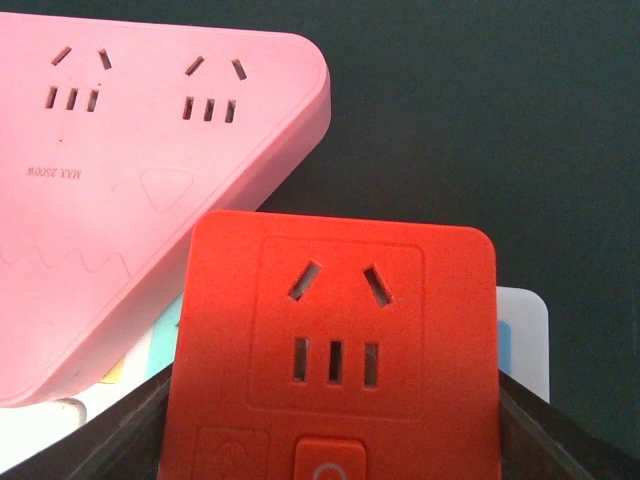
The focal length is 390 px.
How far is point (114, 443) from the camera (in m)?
0.063
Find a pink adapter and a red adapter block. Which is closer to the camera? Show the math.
Pink adapter: pixel (141, 127), depth ≈ 11.1 cm
Red adapter block: pixel (336, 357), depth ≈ 7.7 cm
Depths: 7.7 < 11.1
Answer: red adapter block
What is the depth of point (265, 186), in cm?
12.3
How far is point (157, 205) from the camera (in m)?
0.106
